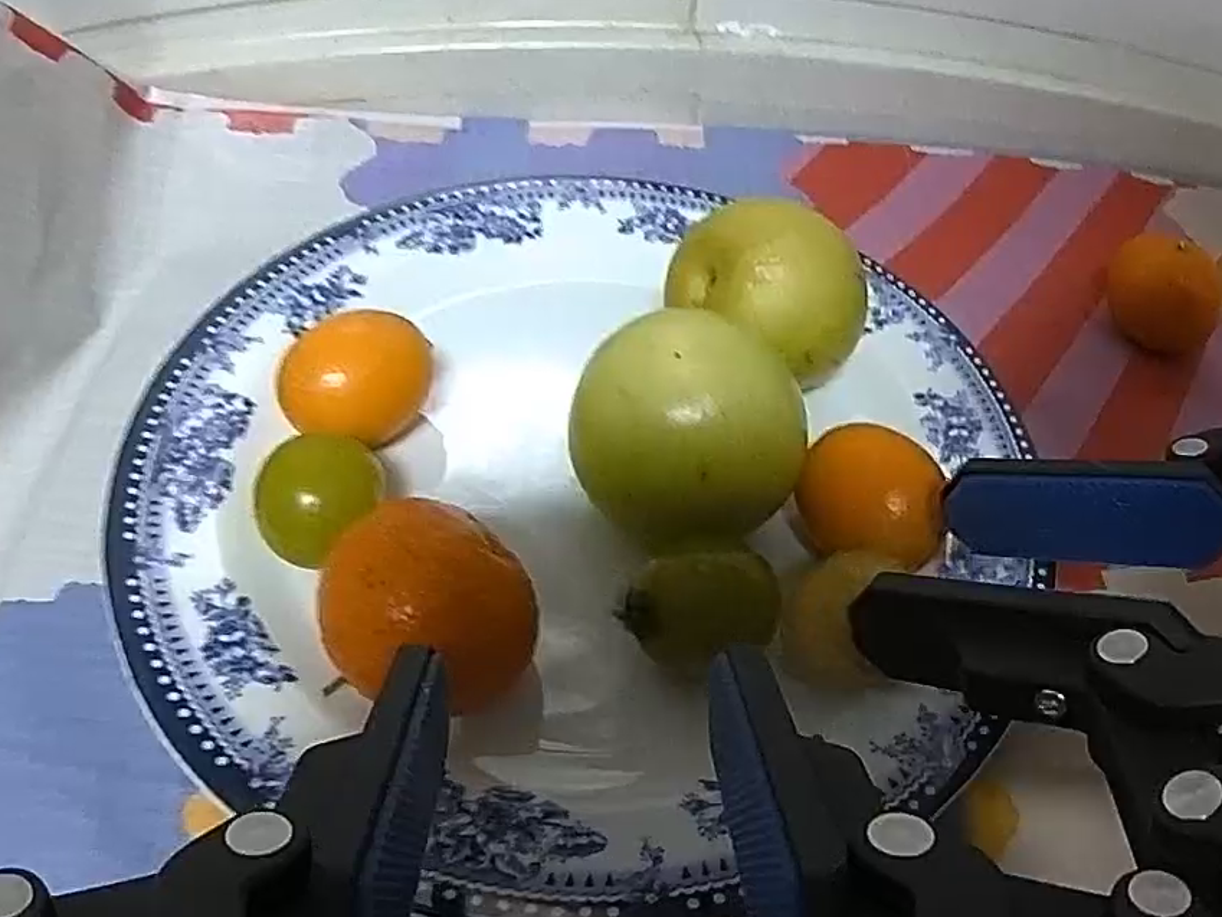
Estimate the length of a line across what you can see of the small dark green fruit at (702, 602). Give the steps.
True size: about 2.9 cm
Endpoints: (628, 628), (777, 577)
Size in the image = sqrt((777 - 628)^2 + (628 - 577)^2) = 157 px
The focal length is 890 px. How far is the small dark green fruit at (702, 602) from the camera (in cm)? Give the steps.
Distance = focal length * true size / size in the image = 890 * 2.9 / 157 = 16.4 cm
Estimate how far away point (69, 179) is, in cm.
23.8
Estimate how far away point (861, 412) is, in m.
0.218
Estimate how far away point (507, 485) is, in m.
0.204
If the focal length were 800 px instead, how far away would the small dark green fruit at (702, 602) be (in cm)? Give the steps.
Distance = focal length * true size / size in the image = 800 * 2.9 / 157 = 14.8 cm
